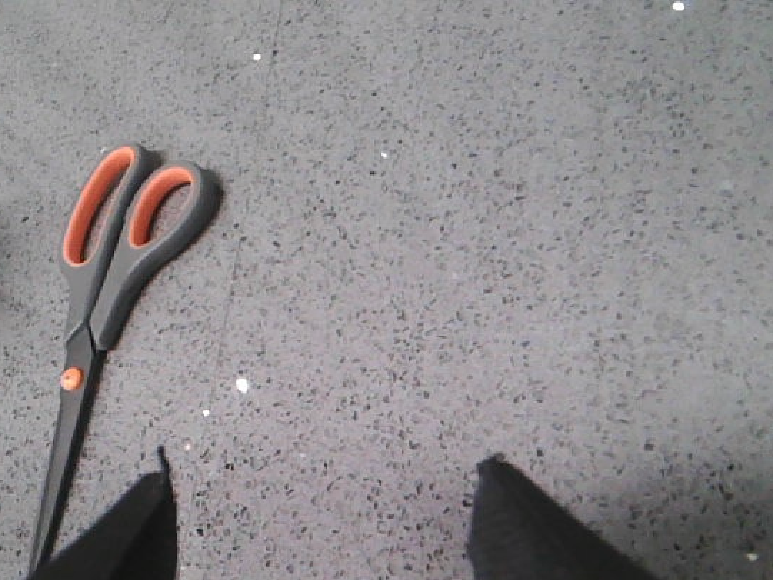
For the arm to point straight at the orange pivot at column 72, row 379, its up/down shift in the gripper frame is 0.054 m down.
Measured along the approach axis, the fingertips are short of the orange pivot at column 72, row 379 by 0.174 m.
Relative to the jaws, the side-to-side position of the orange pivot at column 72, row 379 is 0.107 m left.
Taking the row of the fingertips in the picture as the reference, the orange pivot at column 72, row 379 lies above it.
